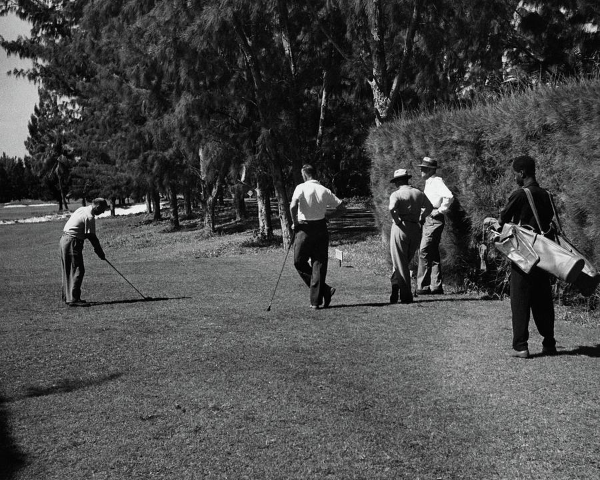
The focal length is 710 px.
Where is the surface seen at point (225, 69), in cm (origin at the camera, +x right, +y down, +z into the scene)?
(-218, -496, 2059)

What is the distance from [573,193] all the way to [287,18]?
12.4m

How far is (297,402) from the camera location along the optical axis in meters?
5.57

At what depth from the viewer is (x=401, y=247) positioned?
10.1m

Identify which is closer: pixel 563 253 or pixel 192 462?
pixel 192 462

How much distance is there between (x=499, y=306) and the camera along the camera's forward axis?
9.84 metres

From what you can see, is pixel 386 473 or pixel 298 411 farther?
pixel 298 411

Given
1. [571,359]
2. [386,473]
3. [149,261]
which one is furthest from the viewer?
[149,261]

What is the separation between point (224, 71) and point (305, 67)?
108 inches

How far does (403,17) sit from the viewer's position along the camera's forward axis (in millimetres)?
15781

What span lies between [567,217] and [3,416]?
6677 millimetres

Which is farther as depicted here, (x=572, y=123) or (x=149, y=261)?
(x=149, y=261)

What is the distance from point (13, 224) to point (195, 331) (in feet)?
185

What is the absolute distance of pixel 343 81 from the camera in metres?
22.7

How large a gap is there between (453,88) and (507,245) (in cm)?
1352

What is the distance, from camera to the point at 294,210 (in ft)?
30.8

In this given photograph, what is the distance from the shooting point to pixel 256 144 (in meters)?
21.5

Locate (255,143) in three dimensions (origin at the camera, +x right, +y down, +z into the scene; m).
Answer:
(-1.38, -2.95, 21.75)

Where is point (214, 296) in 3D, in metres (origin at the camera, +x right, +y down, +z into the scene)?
(-1.43, 0.94, 11.82)

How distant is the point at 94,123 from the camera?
37.3 m

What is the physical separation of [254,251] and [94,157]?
2471 centimetres

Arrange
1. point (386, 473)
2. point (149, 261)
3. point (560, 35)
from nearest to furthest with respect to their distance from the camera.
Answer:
point (386, 473)
point (560, 35)
point (149, 261)

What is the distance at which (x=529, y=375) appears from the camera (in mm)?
6199
